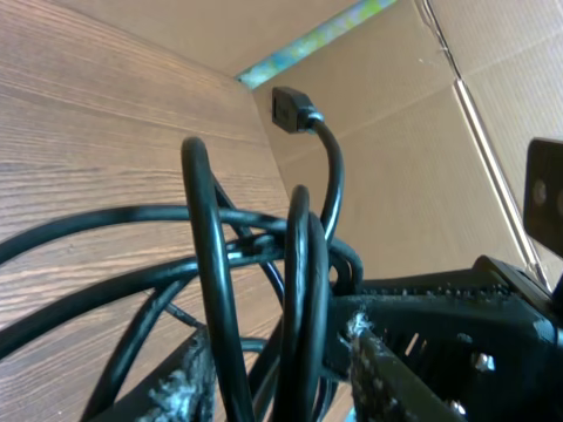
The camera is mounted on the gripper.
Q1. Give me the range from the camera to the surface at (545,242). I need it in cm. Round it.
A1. It's 14 centimetres away.

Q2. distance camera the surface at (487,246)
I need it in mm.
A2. Roughly 722 millimetres.

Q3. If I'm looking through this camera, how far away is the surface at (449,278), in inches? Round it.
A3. About 6 inches from the camera.

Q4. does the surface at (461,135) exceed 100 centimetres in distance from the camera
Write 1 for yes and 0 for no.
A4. 0

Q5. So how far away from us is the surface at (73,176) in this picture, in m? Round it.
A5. The depth is 0.47 metres.

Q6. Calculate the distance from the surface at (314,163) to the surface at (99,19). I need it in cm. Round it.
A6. Approximately 51 centimetres.

